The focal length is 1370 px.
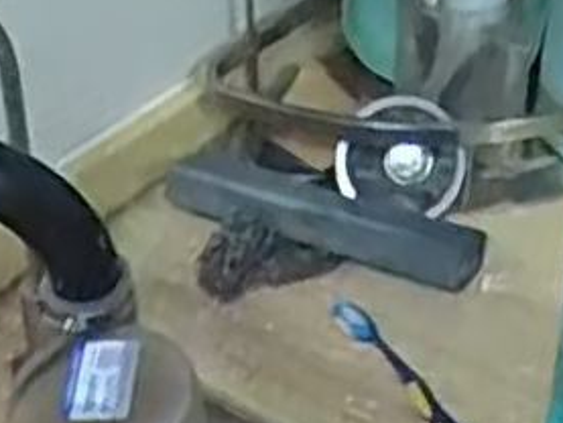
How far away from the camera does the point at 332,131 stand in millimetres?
880

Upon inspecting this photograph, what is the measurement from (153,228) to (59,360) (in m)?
0.47

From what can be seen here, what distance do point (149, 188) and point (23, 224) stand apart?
1.527 feet

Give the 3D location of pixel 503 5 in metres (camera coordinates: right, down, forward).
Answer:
(0.137, -0.127, 0.837)

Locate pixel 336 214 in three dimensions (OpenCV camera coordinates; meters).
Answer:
(0.034, 0.002, 0.839)

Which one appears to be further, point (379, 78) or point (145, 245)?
point (379, 78)

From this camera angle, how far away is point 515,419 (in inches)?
29.62

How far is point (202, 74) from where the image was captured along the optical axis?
2.967 ft

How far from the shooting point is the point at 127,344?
41.2 centimetres

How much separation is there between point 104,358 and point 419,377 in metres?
0.39

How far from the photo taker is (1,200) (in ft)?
1.42

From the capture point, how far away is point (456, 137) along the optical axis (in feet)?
2.85

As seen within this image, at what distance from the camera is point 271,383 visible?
2.560ft

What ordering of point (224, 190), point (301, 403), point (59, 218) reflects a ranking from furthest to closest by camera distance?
point (224, 190), point (301, 403), point (59, 218)

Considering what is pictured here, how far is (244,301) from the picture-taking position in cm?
83.2

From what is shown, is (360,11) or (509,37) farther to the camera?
(360,11)

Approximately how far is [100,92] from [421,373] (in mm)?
361

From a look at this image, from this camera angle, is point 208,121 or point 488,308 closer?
point 488,308

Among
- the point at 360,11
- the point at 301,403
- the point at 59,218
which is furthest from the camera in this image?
the point at 360,11

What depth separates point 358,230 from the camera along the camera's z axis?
829mm

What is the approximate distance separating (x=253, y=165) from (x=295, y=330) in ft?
0.44

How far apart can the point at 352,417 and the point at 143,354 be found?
1.162 feet

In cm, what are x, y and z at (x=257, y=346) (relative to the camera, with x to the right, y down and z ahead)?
(-1.4, 7.9, 80.7)
